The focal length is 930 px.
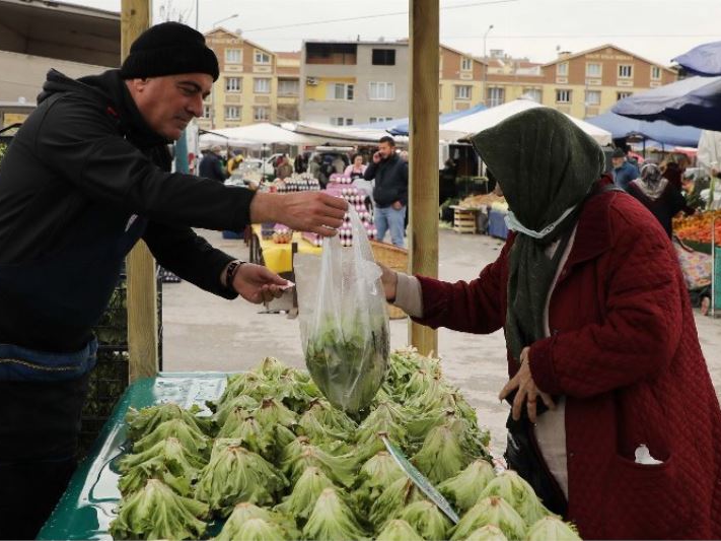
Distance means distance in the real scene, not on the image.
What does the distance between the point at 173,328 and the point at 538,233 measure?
8794mm

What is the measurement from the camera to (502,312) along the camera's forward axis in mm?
3091

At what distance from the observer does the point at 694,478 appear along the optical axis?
249cm

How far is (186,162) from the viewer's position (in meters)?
11.8

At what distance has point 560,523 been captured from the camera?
205cm

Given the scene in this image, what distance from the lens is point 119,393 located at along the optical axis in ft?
15.1

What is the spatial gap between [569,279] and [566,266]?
5cm

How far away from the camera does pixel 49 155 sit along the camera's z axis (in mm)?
2662

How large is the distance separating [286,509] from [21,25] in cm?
1014

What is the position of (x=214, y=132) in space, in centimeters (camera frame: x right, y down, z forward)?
(-583, -551, 3714)

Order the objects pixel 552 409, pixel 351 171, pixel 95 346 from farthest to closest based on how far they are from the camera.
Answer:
pixel 351 171 → pixel 95 346 → pixel 552 409

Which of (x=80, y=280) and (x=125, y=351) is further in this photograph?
(x=125, y=351)

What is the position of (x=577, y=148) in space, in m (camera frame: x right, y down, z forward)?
(0.58, -0.32, 2.48)

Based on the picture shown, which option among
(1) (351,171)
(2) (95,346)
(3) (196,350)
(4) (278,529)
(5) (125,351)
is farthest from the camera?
(1) (351,171)

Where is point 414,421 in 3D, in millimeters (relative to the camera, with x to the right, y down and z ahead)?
(171, 481, 2965)

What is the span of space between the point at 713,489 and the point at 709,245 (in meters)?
11.0

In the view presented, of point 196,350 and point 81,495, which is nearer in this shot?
point 81,495

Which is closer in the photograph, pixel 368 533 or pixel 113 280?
pixel 368 533

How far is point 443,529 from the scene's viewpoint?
2.15 meters

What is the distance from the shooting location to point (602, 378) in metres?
2.42

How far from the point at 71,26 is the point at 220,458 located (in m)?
8.68

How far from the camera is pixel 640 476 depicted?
244cm

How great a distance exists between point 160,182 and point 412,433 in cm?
112
